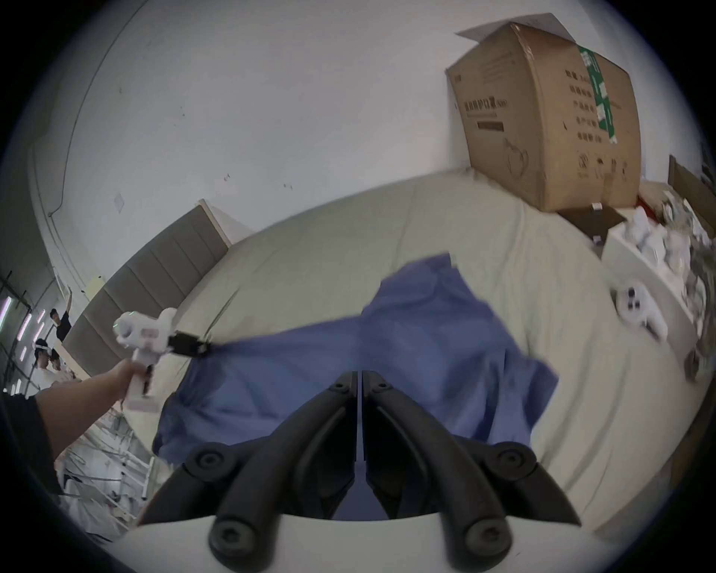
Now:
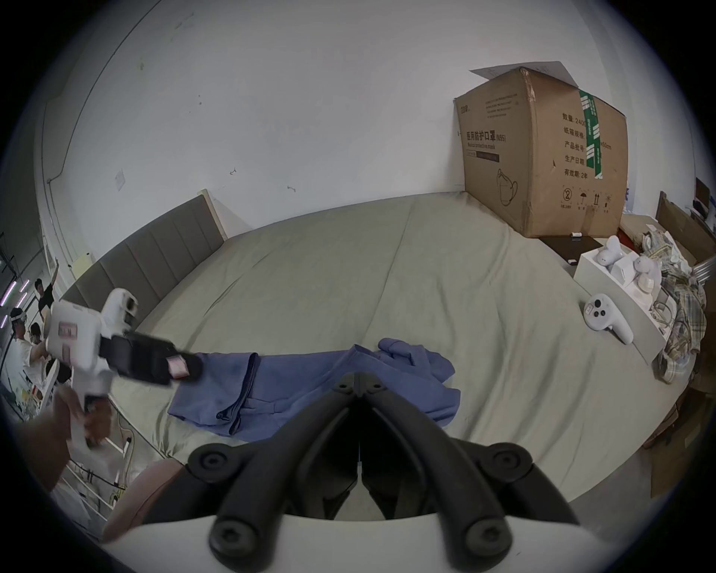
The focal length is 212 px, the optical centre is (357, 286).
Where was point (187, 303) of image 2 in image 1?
[193, 318]
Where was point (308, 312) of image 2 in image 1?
[308, 321]
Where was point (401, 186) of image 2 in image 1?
[403, 168]
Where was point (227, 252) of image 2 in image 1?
[231, 260]
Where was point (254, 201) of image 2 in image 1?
[253, 203]
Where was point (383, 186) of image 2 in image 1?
[384, 171]
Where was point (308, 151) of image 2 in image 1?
[299, 145]
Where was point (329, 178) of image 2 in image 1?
[325, 169]
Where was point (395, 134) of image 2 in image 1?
[388, 114]
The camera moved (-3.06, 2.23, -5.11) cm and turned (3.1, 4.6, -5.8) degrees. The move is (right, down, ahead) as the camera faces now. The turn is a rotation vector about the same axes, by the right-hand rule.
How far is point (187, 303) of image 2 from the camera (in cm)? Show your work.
In image 1: (193, 318)
Lens distortion: too large to triangulate
Depth by eye ≈ 60.0 cm
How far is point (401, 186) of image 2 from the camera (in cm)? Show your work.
In image 1: (403, 168)
Lens distortion: too large to triangulate
Depth by eye ≈ 99.9 cm
